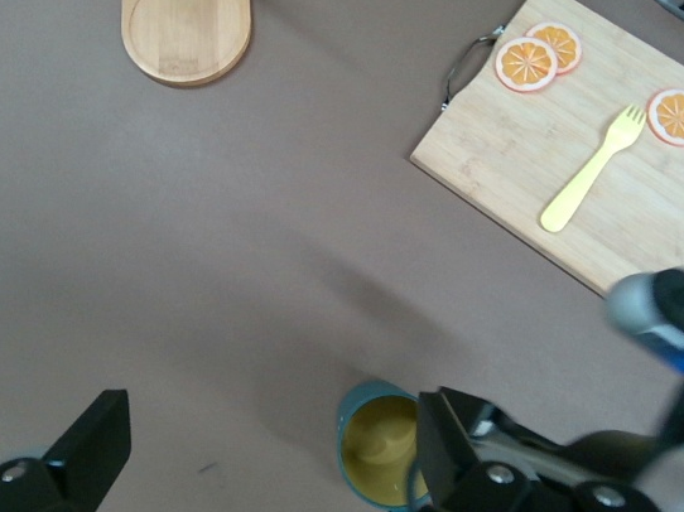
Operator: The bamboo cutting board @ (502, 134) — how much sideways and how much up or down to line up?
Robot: 204 mm to the right, 133 mm up.
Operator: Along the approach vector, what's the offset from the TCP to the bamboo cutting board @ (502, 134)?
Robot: 326 mm.
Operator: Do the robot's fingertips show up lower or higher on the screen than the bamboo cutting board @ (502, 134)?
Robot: Lower.
